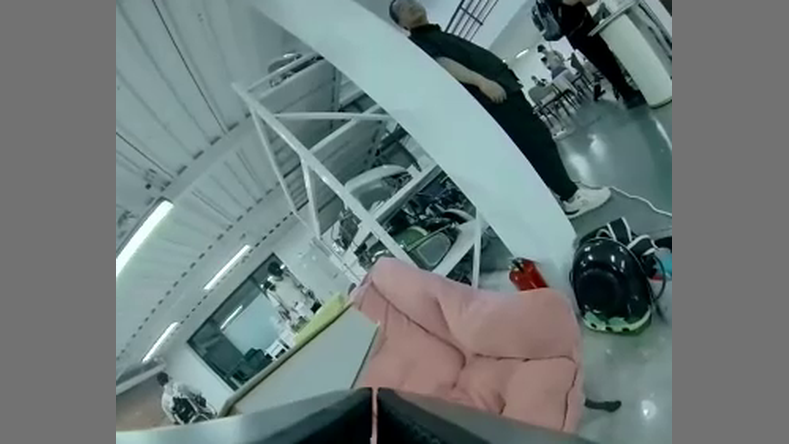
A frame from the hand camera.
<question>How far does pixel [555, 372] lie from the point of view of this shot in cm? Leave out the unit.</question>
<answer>43</answer>
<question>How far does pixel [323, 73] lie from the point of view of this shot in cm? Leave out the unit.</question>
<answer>135</answer>
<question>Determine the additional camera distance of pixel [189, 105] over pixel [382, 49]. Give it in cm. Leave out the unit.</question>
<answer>64</answer>
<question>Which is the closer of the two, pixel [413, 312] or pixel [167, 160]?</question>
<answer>pixel [413, 312]</answer>
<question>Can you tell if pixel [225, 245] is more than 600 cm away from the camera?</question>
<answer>no</answer>
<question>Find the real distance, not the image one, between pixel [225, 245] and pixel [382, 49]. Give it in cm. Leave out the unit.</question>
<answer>443</answer>
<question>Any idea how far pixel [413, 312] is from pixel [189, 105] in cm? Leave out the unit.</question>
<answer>250</answer>
